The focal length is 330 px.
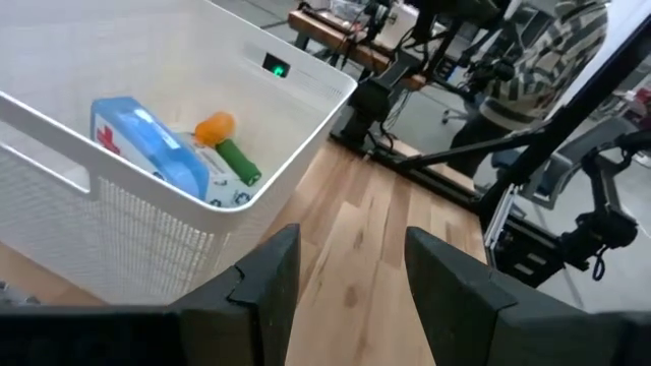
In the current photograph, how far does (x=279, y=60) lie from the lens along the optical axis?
20.17 inches

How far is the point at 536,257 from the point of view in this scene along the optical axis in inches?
31.93

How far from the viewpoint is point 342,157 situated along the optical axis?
2.505ft

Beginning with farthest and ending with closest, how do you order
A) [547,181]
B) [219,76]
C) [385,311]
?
[547,181]
[219,76]
[385,311]

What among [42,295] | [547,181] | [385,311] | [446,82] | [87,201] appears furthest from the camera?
[547,181]

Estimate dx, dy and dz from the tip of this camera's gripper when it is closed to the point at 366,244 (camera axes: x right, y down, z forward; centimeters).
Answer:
(5.6, 8.3, 45.9)

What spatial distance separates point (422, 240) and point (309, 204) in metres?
0.50

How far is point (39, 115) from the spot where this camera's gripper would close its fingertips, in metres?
0.21

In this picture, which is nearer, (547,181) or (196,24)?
(196,24)

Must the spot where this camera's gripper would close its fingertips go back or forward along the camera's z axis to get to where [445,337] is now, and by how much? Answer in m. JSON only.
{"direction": "back", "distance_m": 0.031}

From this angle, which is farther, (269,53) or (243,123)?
(243,123)

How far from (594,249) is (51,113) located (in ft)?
3.50

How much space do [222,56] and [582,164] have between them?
102.0 centimetres

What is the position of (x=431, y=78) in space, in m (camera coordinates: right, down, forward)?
(0.549, -0.565, 1.737)

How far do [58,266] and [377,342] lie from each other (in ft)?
1.22

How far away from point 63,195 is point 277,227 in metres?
0.30

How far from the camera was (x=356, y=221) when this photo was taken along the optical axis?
1.990ft

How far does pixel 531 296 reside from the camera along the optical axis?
2.49 inches

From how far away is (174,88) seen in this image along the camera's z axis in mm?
567

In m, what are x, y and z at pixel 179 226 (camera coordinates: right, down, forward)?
(-0.099, 0.027, 0.218)

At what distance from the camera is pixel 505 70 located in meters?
1.50

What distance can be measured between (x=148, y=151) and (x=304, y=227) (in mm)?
274

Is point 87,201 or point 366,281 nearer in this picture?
point 87,201

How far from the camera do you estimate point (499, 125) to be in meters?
1.96

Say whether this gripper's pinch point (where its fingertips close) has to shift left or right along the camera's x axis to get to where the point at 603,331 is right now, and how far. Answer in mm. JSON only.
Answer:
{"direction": "right", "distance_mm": 23}

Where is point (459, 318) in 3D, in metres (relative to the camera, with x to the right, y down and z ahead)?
(0.029, 0.029, 0.072)

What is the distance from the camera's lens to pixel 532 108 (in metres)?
1.76
